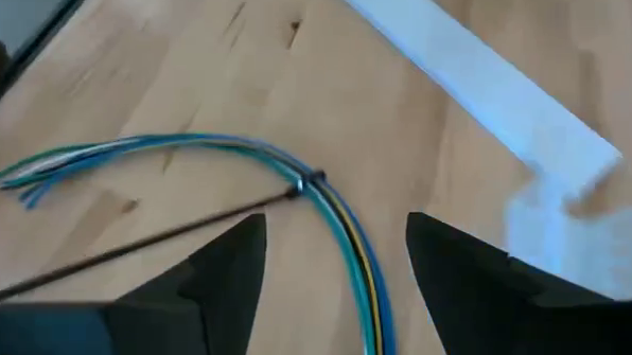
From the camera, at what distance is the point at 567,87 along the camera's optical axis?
26.4cm

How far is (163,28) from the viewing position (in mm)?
273

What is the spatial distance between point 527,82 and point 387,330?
209 millimetres

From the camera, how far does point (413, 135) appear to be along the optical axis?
241 millimetres

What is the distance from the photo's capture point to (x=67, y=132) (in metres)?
0.229

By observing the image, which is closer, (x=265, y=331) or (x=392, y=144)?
(x=265, y=331)

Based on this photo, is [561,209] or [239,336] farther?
[561,209]

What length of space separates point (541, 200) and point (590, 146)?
5.7cm

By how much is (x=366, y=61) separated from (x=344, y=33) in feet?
0.110

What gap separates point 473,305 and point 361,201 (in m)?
0.147

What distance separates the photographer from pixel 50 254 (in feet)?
0.638

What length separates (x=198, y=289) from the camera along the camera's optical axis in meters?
0.061

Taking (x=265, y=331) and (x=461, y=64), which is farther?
(x=461, y=64)

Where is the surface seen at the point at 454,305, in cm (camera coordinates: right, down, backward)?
(3.1, 2.9, -7.9)

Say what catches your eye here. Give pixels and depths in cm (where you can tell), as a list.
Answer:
- cables (340, 217)
- ziptie (148, 240): 20.1 cm

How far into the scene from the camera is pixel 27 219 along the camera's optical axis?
20.2 centimetres

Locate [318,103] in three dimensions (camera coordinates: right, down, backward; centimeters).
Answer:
(0.2, -5.4, -24.9)

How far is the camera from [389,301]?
193mm
